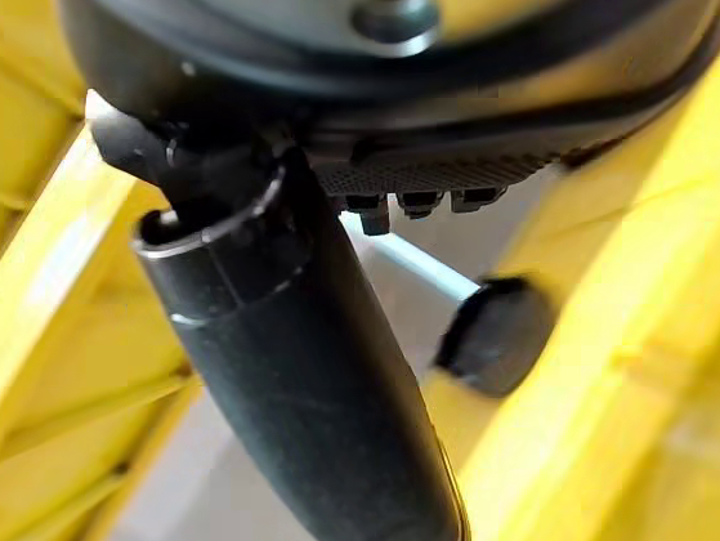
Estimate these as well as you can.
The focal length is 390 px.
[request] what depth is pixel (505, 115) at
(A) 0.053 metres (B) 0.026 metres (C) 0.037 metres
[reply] A
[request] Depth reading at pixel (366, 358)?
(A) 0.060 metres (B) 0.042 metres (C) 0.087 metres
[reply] A
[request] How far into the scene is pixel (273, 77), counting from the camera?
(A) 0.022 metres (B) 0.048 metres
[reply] B
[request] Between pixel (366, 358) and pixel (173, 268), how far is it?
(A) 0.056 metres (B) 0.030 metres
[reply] B
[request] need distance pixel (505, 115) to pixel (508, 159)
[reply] 0.010 metres
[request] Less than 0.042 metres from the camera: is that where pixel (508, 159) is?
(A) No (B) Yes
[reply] A
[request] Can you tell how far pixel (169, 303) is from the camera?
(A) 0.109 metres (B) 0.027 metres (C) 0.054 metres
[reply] C
